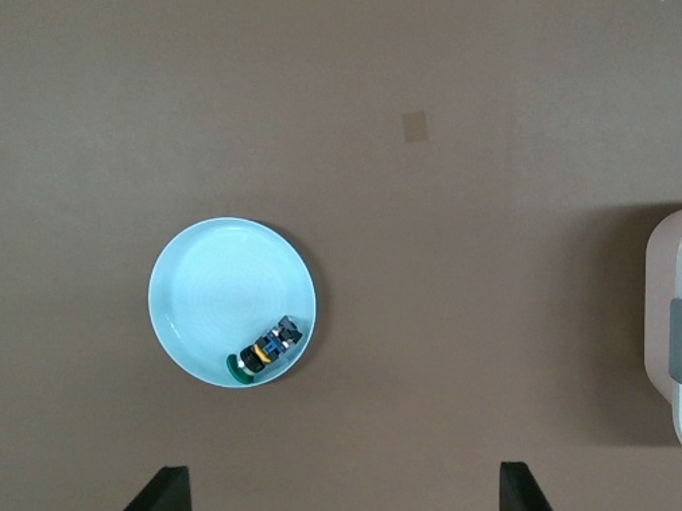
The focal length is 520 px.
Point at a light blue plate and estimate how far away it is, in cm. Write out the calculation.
Pixel: (216, 290)
Endpoints: (233, 217), (233, 387)
Span in pixels = 387 - 217 = 170 px
Actual span ≈ 18.3 cm
Distance from the camera = focal length × actual span / span in pixels = 520 × 18.3 / 170 = 56.0 cm
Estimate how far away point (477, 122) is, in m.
0.523
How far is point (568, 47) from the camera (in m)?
0.506
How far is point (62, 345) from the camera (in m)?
0.603
